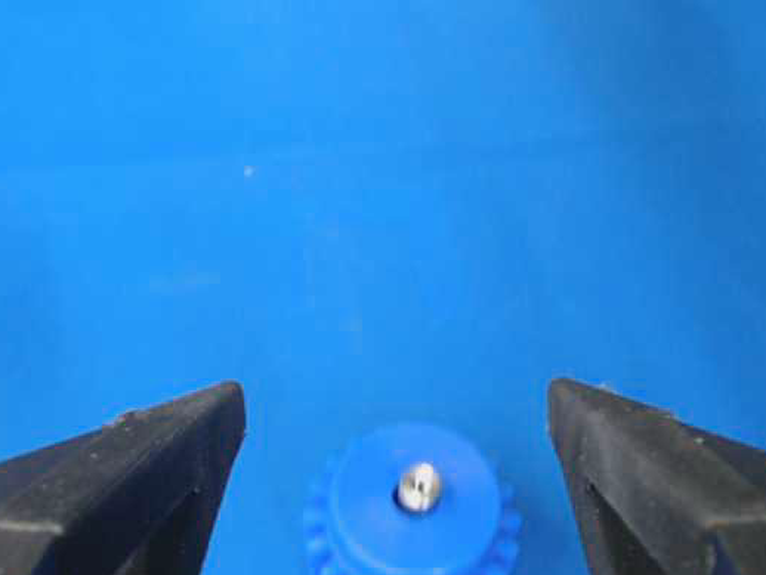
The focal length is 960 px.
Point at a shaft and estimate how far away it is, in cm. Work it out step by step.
Pixel: (419, 488)
Edge pixels: (399, 481), (440, 495)
Size in the image = √((440 − 399)² + (495 − 481)²) = 43 px
Real size ≈ 1.2 cm
Distance = focal length × real size ÷ size in the image = 960 × 1.2 ÷ 43 = 26.8 cm
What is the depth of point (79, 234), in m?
0.370
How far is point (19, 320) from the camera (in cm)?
34.7
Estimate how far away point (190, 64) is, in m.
0.428
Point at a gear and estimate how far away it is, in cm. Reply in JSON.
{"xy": [410, 550], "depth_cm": 26.2}
